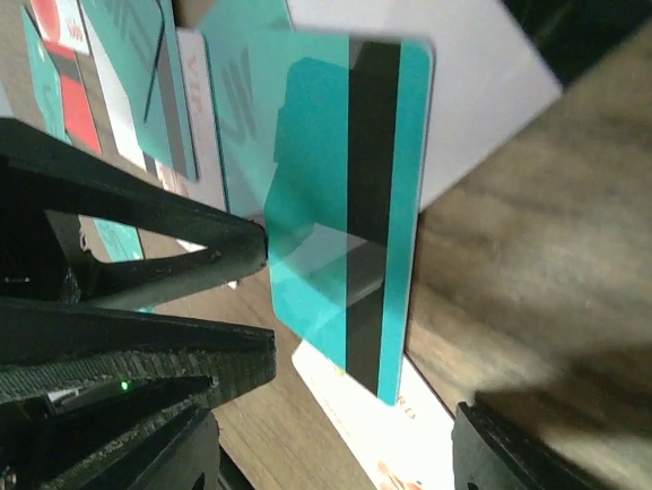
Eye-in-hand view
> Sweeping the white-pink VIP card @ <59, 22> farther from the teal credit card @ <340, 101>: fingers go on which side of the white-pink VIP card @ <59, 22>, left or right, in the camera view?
right
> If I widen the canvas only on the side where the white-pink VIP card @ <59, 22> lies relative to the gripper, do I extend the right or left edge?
left
